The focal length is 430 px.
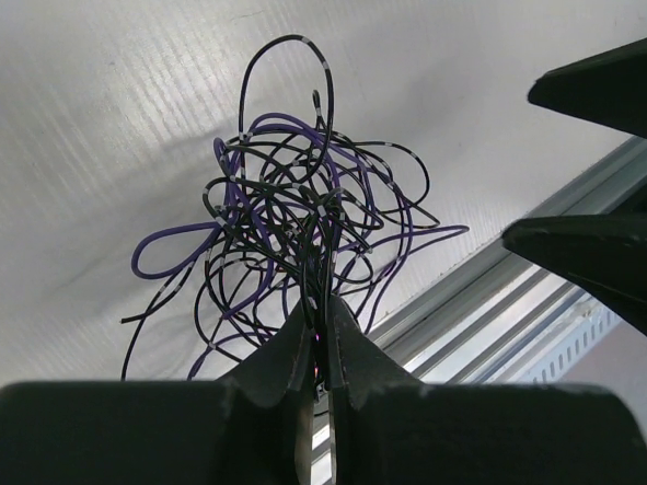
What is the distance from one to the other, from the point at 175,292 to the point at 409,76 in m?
0.16

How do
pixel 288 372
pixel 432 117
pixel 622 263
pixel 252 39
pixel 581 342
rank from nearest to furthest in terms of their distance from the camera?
pixel 288 372 < pixel 622 263 < pixel 252 39 < pixel 432 117 < pixel 581 342

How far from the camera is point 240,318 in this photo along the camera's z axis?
0.20m

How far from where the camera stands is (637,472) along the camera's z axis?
0.03 m

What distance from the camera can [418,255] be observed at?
0.25 m

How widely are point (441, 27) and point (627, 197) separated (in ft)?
0.76

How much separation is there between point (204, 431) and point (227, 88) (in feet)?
0.56

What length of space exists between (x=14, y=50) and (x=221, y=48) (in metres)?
0.07

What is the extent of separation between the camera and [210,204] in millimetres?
187

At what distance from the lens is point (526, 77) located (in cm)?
26.0

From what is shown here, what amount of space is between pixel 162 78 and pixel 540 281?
0.941ft

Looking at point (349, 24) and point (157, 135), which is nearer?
point (157, 135)

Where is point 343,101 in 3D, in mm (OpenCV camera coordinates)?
(9, -67, 207)

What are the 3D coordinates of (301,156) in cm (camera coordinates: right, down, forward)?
(-1.0, -3.9, 19.8)

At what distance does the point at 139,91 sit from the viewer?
0.542ft

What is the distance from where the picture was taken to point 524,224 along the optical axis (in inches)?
5.26

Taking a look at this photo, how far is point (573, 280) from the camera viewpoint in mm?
136

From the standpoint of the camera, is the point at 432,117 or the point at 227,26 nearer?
the point at 227,26

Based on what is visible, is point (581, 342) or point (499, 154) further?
point (581, 342)

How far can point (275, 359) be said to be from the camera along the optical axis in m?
0.09

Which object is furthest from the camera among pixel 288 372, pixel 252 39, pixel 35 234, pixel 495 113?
pixel 495 113

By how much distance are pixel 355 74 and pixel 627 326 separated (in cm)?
37.3

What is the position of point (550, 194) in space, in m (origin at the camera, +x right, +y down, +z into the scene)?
(0.159, -0.034, 0.300)
